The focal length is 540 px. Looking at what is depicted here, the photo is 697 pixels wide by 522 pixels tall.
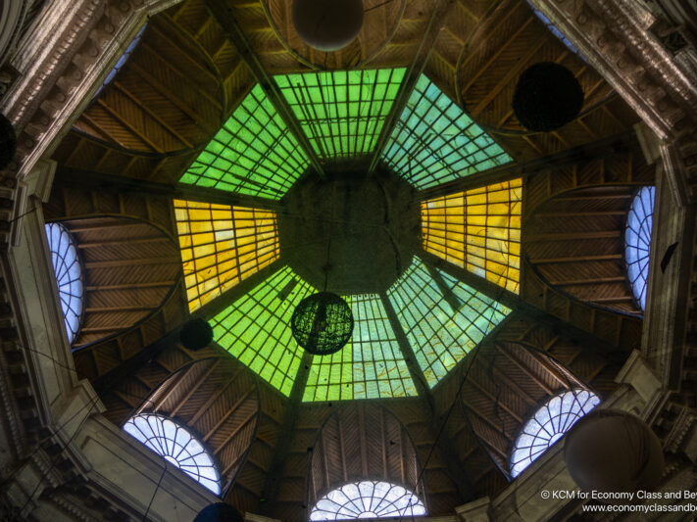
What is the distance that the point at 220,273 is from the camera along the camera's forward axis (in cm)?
1963

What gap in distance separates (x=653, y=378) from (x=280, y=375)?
12.5m

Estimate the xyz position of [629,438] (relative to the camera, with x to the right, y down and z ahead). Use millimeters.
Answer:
(3881, 2448, 7407)

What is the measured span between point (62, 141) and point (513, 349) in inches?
606

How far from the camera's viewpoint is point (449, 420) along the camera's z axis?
19293 mm

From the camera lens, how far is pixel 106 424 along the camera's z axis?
15.4 meters

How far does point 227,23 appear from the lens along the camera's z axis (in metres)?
13.9

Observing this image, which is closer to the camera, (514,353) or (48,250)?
(48,250)

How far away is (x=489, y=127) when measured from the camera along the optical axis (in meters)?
16.0

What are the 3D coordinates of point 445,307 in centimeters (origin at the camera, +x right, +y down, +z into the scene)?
(372, 177, 2065)

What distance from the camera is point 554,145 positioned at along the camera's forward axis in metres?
16.1

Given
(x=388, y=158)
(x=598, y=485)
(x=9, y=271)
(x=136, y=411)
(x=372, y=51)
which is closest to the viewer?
(x=598, y=485)

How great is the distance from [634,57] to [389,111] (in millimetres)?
8140

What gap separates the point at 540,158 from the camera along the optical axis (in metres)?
16.5

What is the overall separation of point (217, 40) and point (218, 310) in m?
9.06

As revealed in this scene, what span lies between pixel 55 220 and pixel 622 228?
1703 centimetres

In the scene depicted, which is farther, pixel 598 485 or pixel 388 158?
pixel 388 158

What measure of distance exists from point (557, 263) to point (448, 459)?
7.67m

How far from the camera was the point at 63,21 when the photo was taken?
9889 millimetres

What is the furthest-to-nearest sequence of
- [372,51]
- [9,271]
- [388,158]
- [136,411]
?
1. [388,158]
2. [136,411]
3. [372,51]
4. [9,271]

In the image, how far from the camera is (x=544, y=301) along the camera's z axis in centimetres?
1798

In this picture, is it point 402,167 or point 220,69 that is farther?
point 402,167

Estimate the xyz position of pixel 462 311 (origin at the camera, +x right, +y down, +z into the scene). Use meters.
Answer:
(4.26, 1.91, 20.16)
